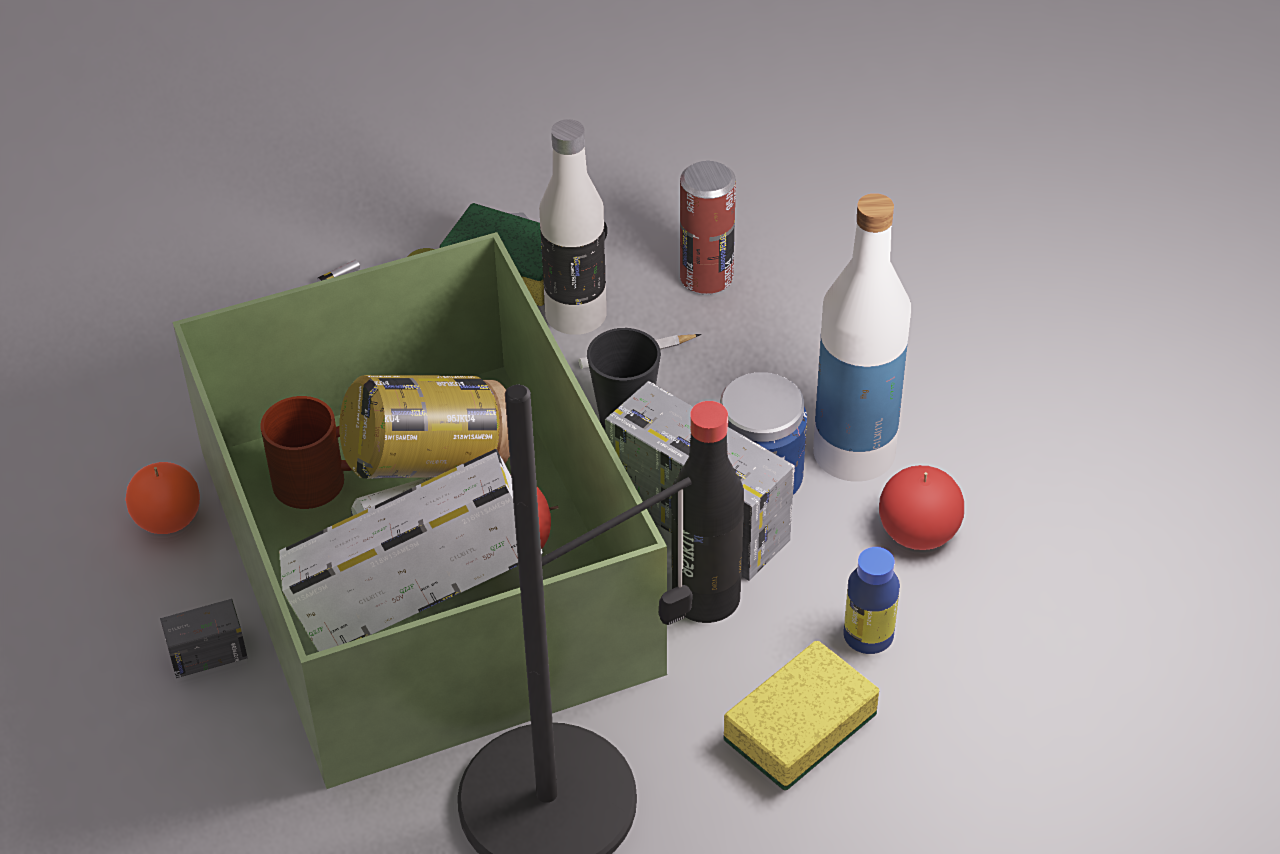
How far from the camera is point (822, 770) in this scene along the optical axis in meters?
1.841

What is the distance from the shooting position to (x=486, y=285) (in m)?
2.071

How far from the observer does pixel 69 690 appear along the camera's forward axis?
6.249ft

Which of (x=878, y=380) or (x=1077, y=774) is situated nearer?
(x=1077, y=774)

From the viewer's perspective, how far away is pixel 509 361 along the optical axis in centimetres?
212.3

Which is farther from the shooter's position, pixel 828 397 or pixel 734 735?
pixel 828 397

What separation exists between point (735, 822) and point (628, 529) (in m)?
0.255

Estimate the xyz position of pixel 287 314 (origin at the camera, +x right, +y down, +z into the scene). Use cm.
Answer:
(-31.3, -10.0, 200.2)

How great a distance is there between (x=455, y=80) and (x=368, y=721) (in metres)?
0.904

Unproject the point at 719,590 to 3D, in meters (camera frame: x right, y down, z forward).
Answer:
(0.068, 0.139, 1.916)

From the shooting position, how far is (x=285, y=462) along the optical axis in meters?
1.992

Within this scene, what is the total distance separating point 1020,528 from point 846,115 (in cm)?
59.2

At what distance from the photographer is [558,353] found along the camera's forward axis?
193.2 centimetres

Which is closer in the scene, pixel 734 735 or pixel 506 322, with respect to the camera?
pixel 734 735

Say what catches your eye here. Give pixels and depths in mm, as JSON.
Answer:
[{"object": "box", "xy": [403, 554], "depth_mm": 1783}, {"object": "bottle", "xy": [872, 602], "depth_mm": 1871}]

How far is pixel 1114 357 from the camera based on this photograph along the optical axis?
7.083 ft

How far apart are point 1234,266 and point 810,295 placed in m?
0.425

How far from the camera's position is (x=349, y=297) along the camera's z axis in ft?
6.615
